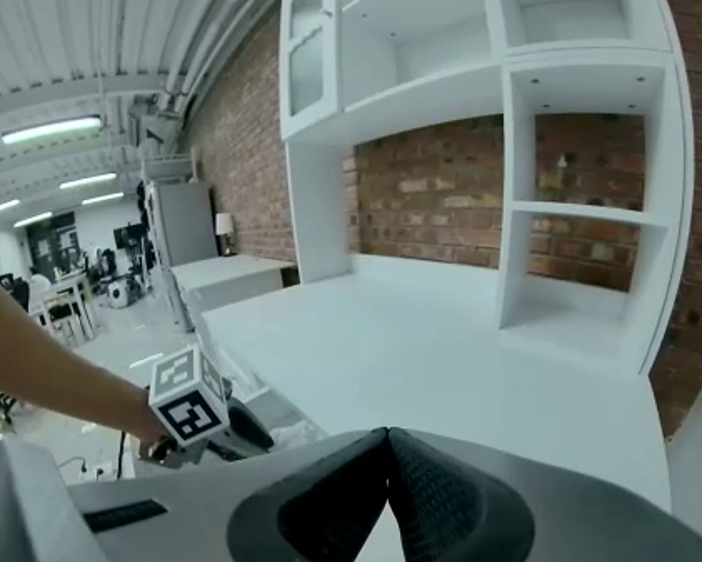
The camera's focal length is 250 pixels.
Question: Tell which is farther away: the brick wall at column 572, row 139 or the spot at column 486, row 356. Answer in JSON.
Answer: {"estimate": "brick wall at column 572, row 139"}

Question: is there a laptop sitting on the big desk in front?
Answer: no, it's empty

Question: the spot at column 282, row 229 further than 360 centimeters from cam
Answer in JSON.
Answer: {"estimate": false}

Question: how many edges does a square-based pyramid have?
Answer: eight

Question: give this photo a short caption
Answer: gripper over an empty white desk

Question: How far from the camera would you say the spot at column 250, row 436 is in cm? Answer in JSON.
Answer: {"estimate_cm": 34.5}

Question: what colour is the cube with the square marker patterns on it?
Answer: white and black

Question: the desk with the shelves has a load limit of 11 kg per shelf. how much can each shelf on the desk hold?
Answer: each shelf can hold up to 11 kg.

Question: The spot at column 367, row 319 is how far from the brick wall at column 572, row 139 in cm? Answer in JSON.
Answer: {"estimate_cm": 69.9}

